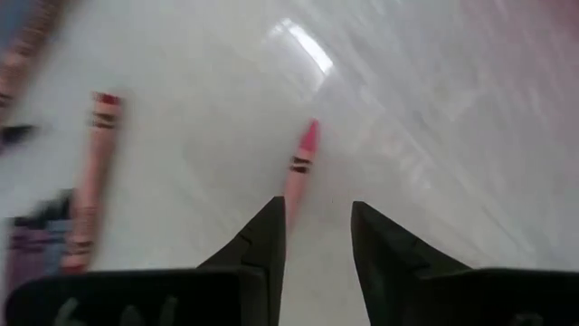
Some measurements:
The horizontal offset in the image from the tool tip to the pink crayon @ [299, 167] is 7 mm left.
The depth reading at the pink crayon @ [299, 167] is 130 mm.
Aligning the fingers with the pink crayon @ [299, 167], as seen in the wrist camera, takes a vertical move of 9 mm up.
